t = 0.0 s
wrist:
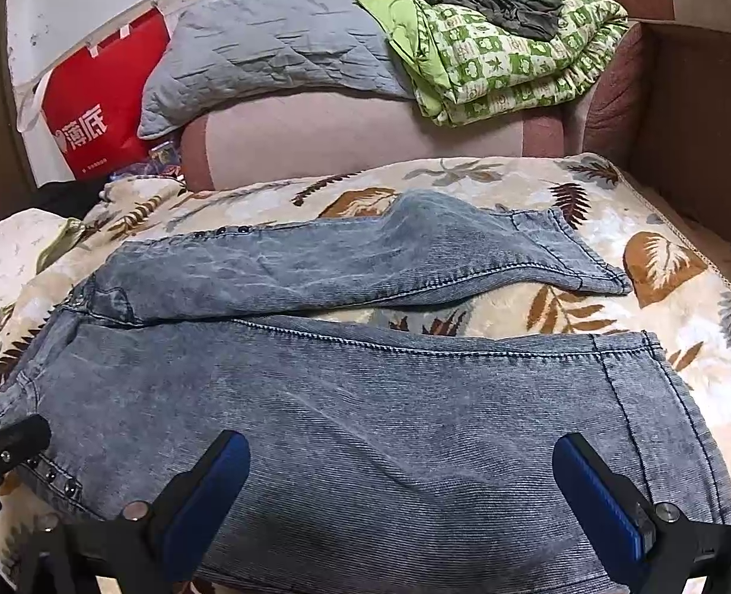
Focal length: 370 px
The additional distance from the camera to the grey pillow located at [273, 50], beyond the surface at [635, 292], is 28.2 centimeters.
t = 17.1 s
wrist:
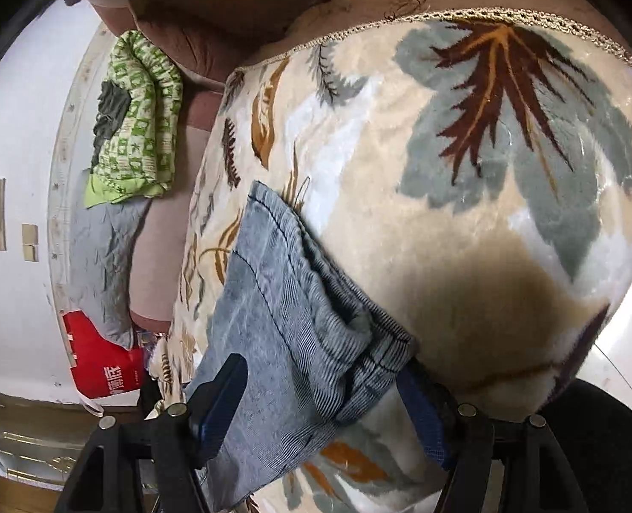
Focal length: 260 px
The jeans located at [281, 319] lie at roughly 16.3 centimeters from the camera.
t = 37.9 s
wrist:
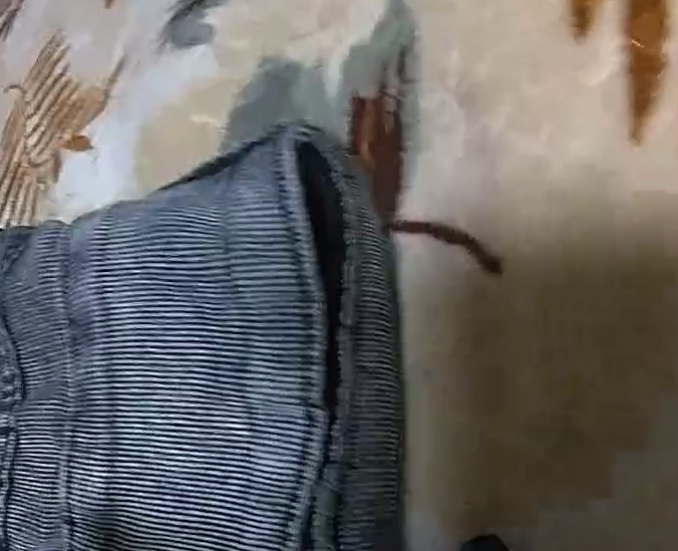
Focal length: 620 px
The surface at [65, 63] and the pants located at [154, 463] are 29.7 centimeters apart.
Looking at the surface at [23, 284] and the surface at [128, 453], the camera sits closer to the surface at [128, 453].
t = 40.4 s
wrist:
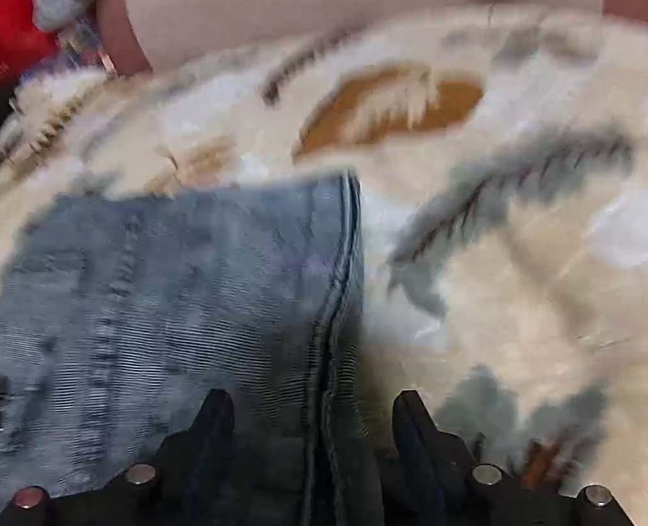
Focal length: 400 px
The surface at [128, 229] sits 19.0 centimeters from the camera.
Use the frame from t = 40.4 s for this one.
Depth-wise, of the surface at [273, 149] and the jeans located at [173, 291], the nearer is the jeans located at [173, 291].
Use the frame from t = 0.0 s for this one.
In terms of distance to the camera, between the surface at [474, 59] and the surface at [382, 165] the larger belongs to the surface at [382, 165].
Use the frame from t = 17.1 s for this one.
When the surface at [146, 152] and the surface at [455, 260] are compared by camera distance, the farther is the surface at [146, 152].
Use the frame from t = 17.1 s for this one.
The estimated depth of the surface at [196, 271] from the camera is 45.2 centimeters.
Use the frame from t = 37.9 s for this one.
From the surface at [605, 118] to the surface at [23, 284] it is 15.1 centimeters.
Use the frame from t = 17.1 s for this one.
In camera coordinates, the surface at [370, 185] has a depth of 13.0 centimeters.
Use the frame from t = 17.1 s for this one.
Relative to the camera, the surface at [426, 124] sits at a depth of 10.6 centimeters.
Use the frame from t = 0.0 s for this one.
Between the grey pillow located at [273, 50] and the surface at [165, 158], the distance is 33.6 centimeters.
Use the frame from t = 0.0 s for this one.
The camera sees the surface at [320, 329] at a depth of 27.4 centimeters.
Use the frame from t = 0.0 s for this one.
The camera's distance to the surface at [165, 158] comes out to 68.9 centimeters.
